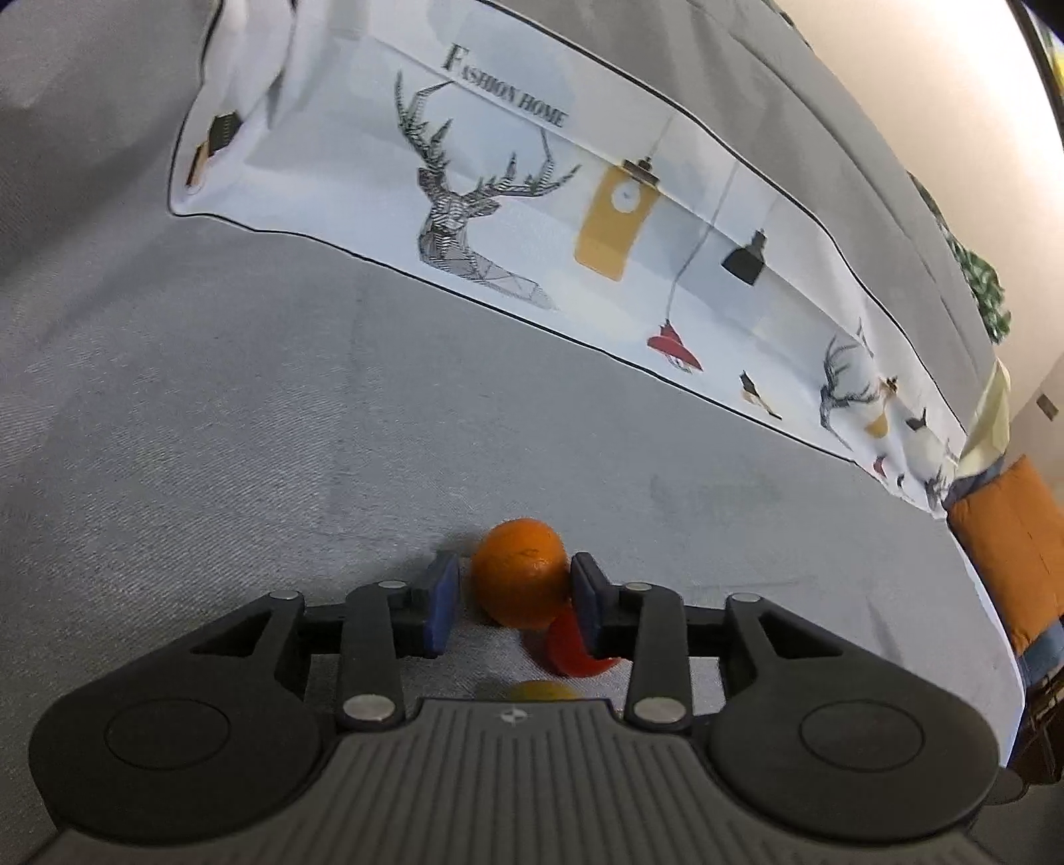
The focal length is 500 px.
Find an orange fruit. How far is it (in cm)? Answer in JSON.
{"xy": [519, 569], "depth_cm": 14.3}
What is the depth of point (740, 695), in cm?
6.0
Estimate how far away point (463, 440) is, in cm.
22.9
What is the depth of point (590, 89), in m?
0.370
